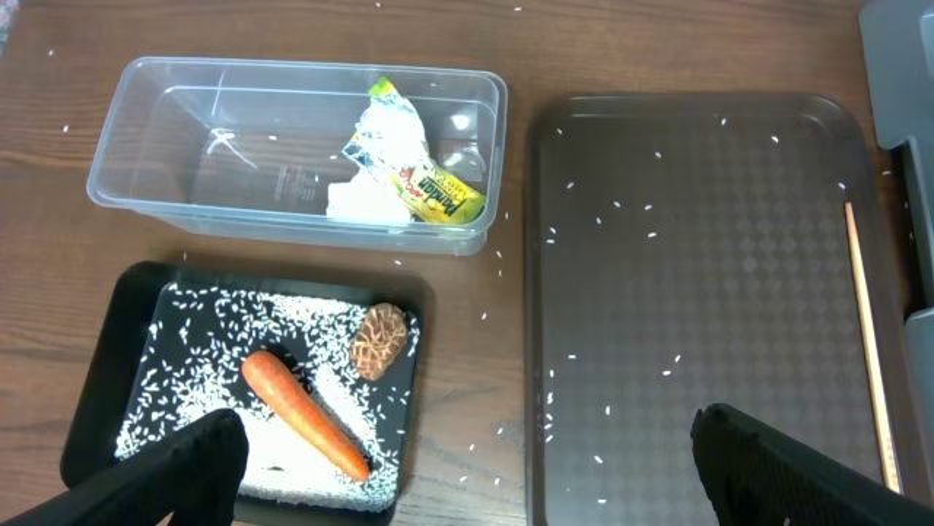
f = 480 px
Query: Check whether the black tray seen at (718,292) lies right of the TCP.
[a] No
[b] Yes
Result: [b]
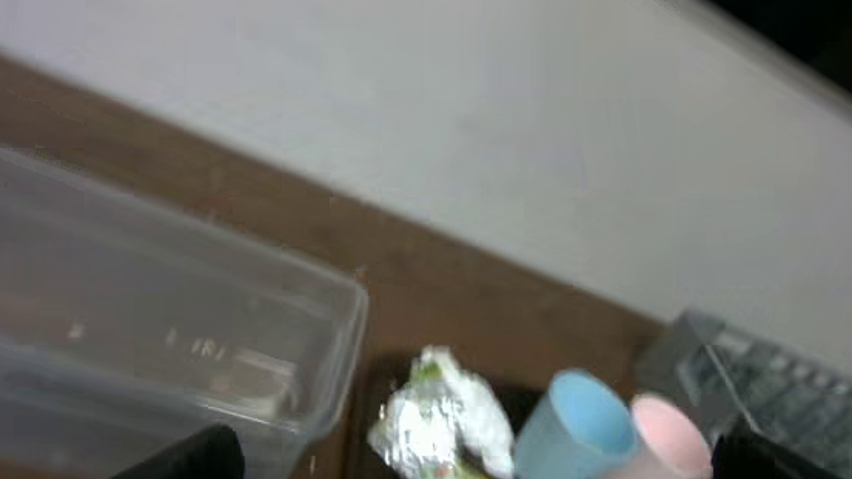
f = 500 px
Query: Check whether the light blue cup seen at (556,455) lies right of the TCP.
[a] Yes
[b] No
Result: [a]
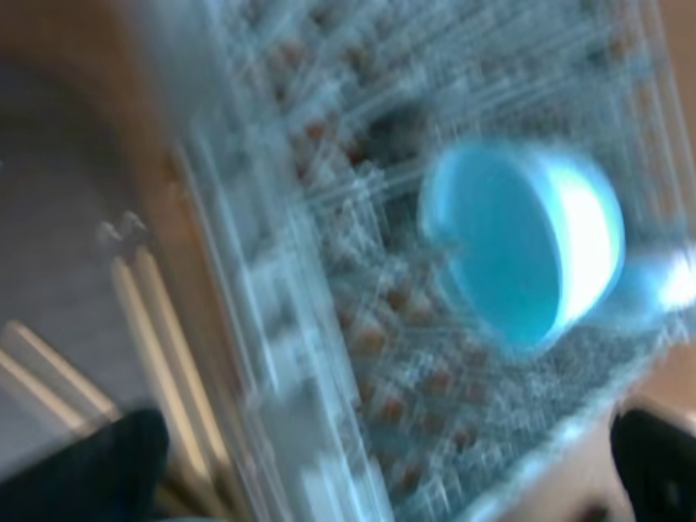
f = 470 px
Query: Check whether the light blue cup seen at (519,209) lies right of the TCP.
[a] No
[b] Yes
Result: [b]
